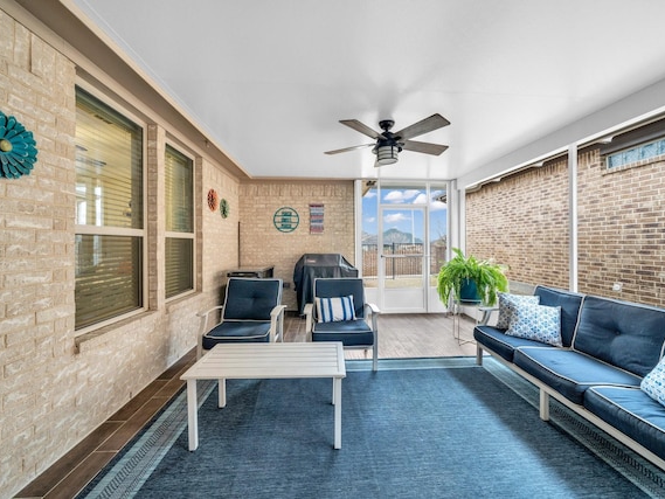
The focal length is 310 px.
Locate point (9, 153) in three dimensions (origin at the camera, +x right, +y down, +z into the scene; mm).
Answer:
(-1640, -489, 1616)

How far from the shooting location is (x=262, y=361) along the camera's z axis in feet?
7.59

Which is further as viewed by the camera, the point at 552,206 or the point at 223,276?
the point at 223,276

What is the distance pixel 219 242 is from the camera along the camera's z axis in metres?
4.86

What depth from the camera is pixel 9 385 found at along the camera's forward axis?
1.62 metres

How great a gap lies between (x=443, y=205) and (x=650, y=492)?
483 centimetres

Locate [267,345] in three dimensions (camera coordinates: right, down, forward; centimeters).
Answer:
(-56, 82, 266)

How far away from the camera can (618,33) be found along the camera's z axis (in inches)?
71.0

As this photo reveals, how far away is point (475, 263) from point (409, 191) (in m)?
2.30

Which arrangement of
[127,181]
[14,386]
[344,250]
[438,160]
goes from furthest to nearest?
1. [344,250]
2. [438,160]
3. [127,181]
4. [14,386]

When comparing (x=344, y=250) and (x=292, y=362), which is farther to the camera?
(x=344, y=250)

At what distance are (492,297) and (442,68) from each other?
2851 millimetres

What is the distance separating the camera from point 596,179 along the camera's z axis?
314 centimetres

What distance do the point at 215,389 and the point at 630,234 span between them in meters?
4.08

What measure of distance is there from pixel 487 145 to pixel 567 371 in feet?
9.31

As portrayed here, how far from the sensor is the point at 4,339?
1.60m

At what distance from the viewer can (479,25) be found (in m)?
1.75

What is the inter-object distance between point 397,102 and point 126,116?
7.77ft

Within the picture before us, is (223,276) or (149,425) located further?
(223,276)

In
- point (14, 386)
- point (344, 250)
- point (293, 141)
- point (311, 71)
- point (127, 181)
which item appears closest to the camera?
point (14, 386)

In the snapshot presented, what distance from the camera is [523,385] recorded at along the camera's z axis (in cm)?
285

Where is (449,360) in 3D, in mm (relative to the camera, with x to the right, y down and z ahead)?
(1339, 1264, 3465)

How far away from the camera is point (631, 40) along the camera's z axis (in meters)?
1.86
